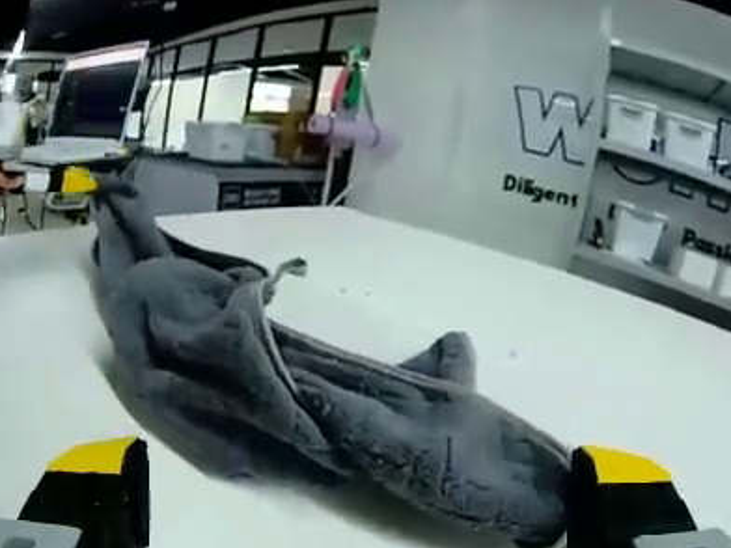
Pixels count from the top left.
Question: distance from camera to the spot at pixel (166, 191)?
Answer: About 2.47 metres.

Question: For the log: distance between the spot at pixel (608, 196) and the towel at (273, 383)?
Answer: About 2.59 metres.

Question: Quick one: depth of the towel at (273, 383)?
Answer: About 0.19 metres.

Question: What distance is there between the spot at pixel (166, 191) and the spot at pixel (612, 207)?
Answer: About 2.98 metres.

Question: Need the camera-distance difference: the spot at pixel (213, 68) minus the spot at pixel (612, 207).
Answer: About 2.70 metres.

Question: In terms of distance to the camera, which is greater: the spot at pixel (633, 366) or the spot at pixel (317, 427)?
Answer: The spot at pixel (633, 366).

